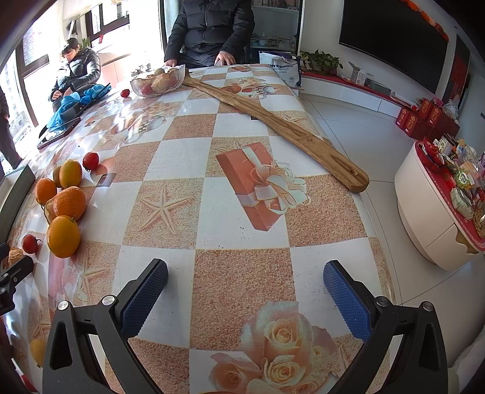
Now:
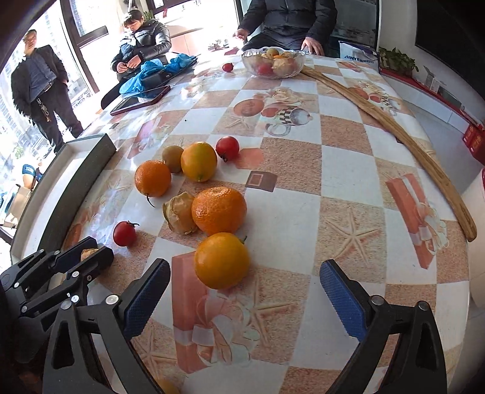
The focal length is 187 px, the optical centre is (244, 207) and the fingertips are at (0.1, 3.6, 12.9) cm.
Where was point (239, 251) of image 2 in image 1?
[69, 229]
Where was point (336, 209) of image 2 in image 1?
[152, 188]
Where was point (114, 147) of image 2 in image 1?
[34, 175]
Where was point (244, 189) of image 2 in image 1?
[94, 189]
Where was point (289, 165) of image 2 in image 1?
[128, 163]
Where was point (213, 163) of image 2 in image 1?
[77, 174]
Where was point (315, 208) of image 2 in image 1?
[135, 191]
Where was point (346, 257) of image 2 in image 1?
[151, 227]
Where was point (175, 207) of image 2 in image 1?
[48, 208]
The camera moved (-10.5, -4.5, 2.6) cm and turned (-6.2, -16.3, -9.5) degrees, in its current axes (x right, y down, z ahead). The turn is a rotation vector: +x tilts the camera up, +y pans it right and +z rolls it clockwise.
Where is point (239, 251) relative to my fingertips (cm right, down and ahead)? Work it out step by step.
In image 1: (69, 229)
Lens distortion: too large to triangulate
Estimated depth: about 10.5 cm
Right of the camera = (x - centre x) * depth / focal length = (239 - 244) * 10.5 / 187 = -0.3 cm
Down from the camera = (y - centre y) * depth / focal length = (251 - 207) * 10.5 / 187 = 2.5 cm
From the fingertips = (right, down, depth) - fingertips = (-0.3, 2.5, 10.5) - (0.1, 3.6, 12.9) = (-0.4, -1.1, -2.4) cm
Would the fingertips close on that exact spot? maybe
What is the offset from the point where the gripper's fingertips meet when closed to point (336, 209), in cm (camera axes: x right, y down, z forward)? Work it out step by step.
In image 1: (152, 188)
Lens distortion: too large to triangulate
Estimated depth: about 13.8 cm
Right of the camera: about 7.5 cm
Down from the camera: about 0.2 cm
From the fingertips = (right, down, depth) - fingertips = (7.5, 0.2, 13.8) - (0.1, 3.6, 12.9) = (7.4, -3.4, 0.9) cm
Would the fingertips close on that exact spot? no
